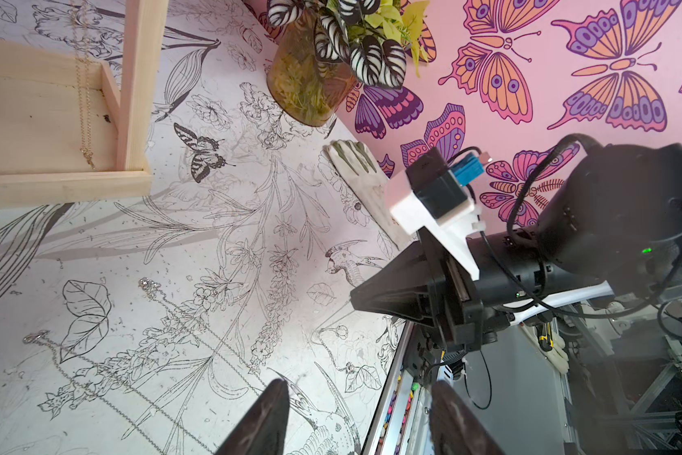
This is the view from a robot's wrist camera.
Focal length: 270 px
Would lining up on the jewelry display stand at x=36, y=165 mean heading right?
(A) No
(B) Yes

A

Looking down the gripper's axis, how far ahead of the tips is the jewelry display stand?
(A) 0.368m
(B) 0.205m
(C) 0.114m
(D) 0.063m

B

